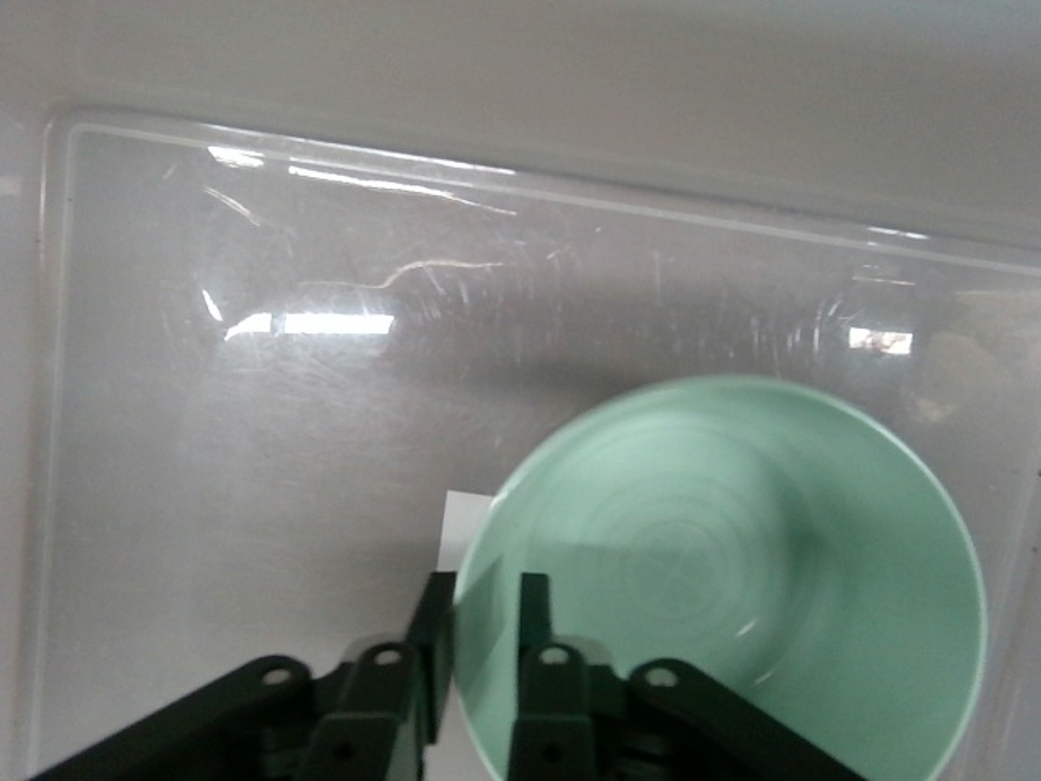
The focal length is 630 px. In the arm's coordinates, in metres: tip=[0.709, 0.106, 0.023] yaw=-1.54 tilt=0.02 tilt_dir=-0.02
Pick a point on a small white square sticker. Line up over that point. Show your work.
Small white square sticker: pixel (462, 518)
Spot straight below the gripper: (486, 635)
Error right in the picture ≈ -0.007 m
Error up in the picture ≈ 0.026 m
Picture right, in the arm's axes = (cos(yaw), sin(yaw)) = (cos(-1.54), sin(-1.54)) = (0.031, -1.000)
Picture up, in the arm's axes = (-sin(yaw), cos(yaw)) = (1.000, 0.031)
Move = error right × picture right + error up × picture up = -0.007 × (0.031, -1.000) + 0.026 × (1.000, 0.031) = (0.026, 0.008) m
Target = tip + move = (0.709, 0.106) + (0.026, 0.008) = (0.735, 0.114) m
Length of the move = √(0.026² + 0.008²) = 0.027 m
Lined up already (within 0.02 m)? 0.027 ≥ 0.02, so no
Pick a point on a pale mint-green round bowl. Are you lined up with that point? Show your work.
Pale mint-green round bowl: pixel (732, 570)
Spot straight below the gripper: (486, 635)
Error right in the picture ≈ 0.072 m
Error up in the picture ≈ 0.008 m
Picture right, in the arm's axes = (cos(yaw), sin(yaw)) = (cos(-1.54), sin(-1.54)) = (0.031, -1.000)
Picture up, in the arm's axes = (-sin(yaw), cos(yaw)) = (1.000, 0.031)
Move = error right × picture right + error up × picture up = 0.072 × (0.031, -1.000) + 0.008 × (1.000, 0.031) = (0.010, -0.072) m
Target = tip + move = (0.709, 0.106) + (0.010, -0.072) = (0.719, 0.034) m
Length of the move = √(0.010² + (-0.072)²) = 0.073 m
Lined up (within 0.02 m)? 0.073 ≥ 0.02, so no
